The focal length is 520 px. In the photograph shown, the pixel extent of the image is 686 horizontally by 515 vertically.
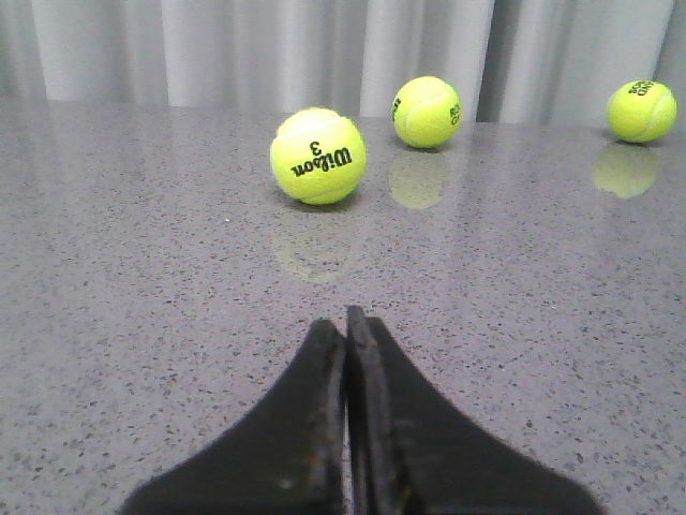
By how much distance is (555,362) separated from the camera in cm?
23.8

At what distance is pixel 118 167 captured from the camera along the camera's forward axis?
46.3 centimetres

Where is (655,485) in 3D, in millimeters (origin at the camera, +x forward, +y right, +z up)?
(180, 106, -86)

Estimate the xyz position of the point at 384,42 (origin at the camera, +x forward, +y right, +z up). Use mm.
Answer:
(621, 47, 225)

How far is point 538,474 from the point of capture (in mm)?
61

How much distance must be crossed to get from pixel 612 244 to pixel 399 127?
0.242m

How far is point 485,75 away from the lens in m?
0.652

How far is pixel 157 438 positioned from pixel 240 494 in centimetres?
15.6

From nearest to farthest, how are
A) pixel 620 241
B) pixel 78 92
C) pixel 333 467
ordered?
pixel 333 467
pixel 620 241
pixel 78 92

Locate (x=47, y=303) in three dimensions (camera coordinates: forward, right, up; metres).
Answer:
(0.270, -0.151, -0.035)

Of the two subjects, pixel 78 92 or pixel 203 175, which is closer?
pixel 203 175

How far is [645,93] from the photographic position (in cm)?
54.9

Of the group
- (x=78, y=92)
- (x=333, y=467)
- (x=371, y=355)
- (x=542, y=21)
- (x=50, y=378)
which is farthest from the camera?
(x=78, y=92)

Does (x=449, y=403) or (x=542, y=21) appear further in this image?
(x=542, y=21)

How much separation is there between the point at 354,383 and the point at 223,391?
12.9 cm

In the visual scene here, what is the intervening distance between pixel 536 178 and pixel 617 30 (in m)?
0.283

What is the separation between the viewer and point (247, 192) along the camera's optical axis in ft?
1.373

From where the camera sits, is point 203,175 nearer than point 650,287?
No

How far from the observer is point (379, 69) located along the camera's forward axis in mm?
634

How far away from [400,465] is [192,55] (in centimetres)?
65.1

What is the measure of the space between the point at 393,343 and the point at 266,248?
23.7 cm

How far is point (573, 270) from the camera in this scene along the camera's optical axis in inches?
12.44

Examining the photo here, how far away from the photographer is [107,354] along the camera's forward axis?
0.234 m
